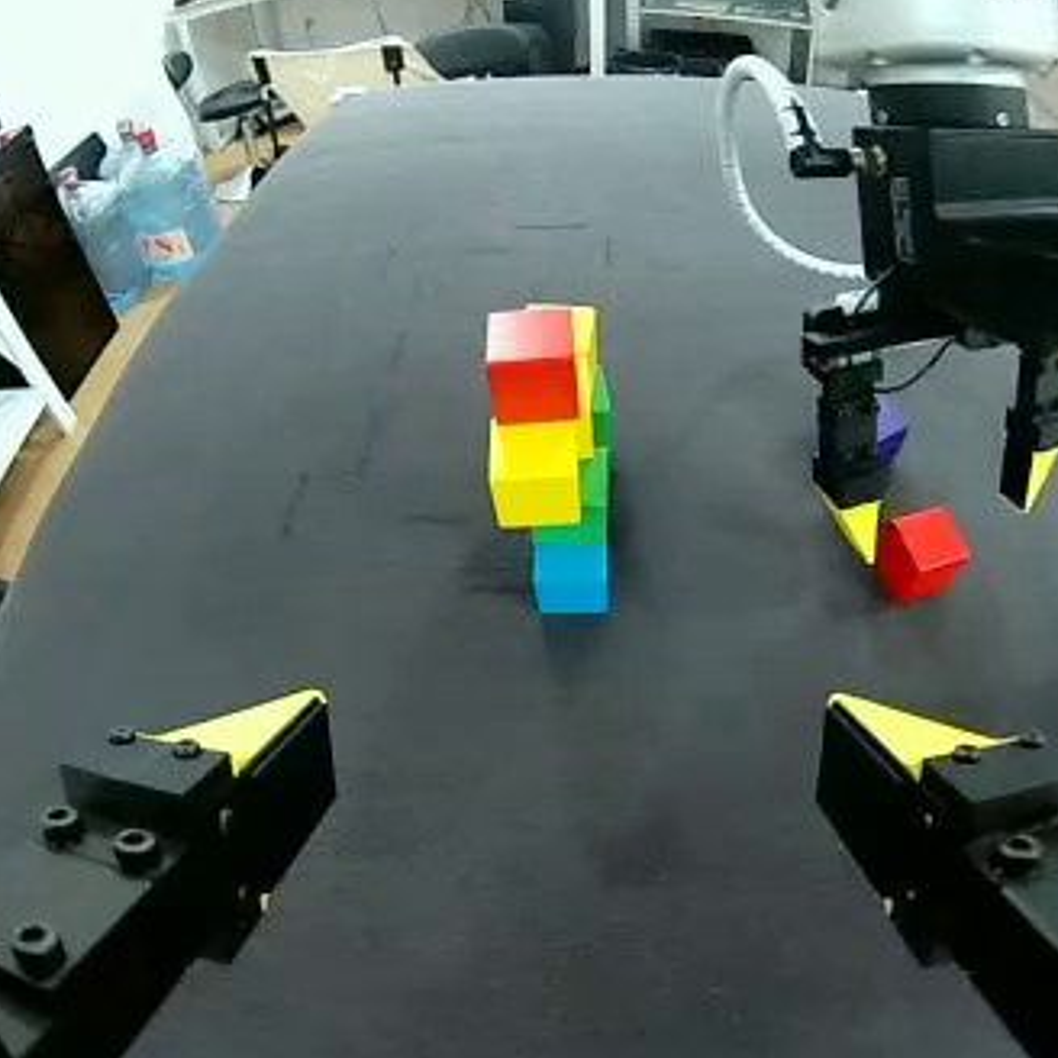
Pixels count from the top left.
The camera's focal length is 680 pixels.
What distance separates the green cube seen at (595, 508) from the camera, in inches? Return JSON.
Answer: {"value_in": 10.2}
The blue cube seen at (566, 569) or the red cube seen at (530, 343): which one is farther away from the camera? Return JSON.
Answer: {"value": "blue cube"}
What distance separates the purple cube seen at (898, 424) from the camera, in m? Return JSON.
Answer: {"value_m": 0.318}
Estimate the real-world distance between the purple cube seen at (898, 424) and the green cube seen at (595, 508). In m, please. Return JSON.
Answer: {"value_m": 0.171}
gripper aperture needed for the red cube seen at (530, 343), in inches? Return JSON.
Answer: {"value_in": 1.1}
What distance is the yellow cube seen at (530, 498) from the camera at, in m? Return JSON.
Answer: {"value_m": 0.236}
